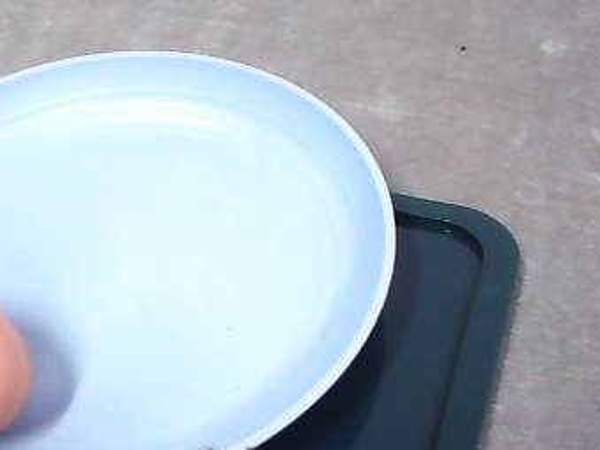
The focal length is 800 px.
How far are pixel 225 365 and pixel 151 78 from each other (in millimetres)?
131

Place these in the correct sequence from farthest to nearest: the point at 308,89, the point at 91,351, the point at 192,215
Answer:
the point at 308,89
the point at 192,215
the point at 91,351

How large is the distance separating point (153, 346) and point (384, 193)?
0.092m

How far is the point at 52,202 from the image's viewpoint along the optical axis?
0.302m

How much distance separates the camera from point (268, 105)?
1.025ft

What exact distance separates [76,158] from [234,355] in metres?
0.113

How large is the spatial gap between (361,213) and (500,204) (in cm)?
6.7

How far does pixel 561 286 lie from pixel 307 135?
105mm

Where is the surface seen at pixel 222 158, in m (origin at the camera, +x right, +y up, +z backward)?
(-0.030, 0.026, -0.313)

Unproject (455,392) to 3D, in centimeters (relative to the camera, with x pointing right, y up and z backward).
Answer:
(4.8, -5.2, -24.8)

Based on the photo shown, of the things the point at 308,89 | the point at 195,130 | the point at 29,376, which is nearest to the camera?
the point at 29,376

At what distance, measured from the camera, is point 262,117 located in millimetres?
314

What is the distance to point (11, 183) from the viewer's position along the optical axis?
306 millimetres

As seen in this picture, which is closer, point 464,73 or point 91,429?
point 91,429

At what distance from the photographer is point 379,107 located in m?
0.358

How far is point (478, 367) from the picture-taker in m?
0.255

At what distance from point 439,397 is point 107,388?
0.105m

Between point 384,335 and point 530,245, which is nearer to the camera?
point 384,335

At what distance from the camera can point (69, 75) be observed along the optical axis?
0.322 m

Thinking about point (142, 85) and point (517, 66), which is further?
point (517, 66)

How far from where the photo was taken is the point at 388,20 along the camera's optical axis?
40.5 cm

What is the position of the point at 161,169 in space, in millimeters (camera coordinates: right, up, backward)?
(-54, 22, -312)

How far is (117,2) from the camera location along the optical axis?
421 millimetres
